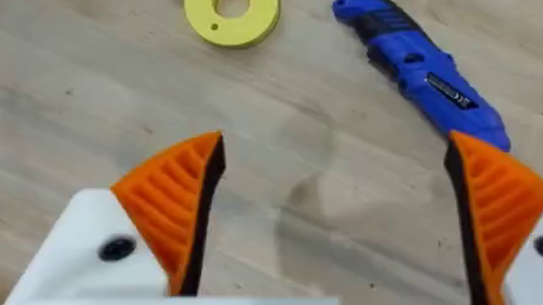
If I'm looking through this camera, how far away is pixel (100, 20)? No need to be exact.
46 centimeters

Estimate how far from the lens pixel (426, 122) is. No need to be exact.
42 centimeters

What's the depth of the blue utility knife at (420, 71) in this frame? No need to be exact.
39 centimeters

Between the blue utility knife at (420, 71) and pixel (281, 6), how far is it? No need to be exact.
15 centimeters

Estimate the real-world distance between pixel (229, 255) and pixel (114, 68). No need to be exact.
21 centimeters

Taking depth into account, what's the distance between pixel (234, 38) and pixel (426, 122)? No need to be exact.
20 centimeters

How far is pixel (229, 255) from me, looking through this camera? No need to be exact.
43 centimeters

